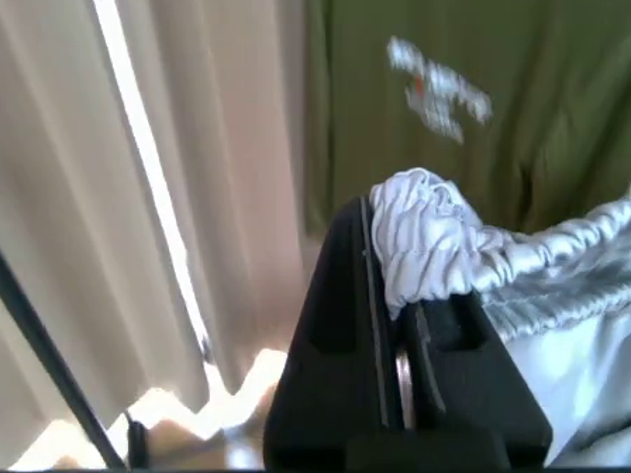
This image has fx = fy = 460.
[request] point (221, 414) further than 52 centimetres from cam
Yes or no?
[reply] Yes
[request] What's the distance to point (179, 263) from the camera position? Roughly is fine. Use a full sentence.
[reply] The depth of point (179, 263) is 82 centimetres.
[request] Which of these is closer to the viewer: point (121, 276) or point (137, 24)? Use a full sentence.
[reply] In this photo, of point (121, 276) and point (137, 24), the one closer to the camera is point (137, 24).
[request] How much distance separates the camera from point (271, 121)? Roughly is fine. Use a full sentence.
[reply] Point (271, 121) appears at a camera distance of 73 centimetres.
[request] Give me the depth of point (73, 237). Roughly is fine. Use a full sentence.
[reply] From the viewpoint of this photo, point (73, 237) is 74 centimetres away.
[request] Give the depth of point (6, 230) relative to the camera. Roughly is fine. Use a full sentence.
[reply] The distance between the lens and point (6, 230) is 67 centimetres.
[request] How far is point (73, 237) located from point (137, 24)? Roughly is fine. Use a full sentence.
[reply] The straight-line distance between point (73, 237) and point (137, 24) is 35 centimetres.
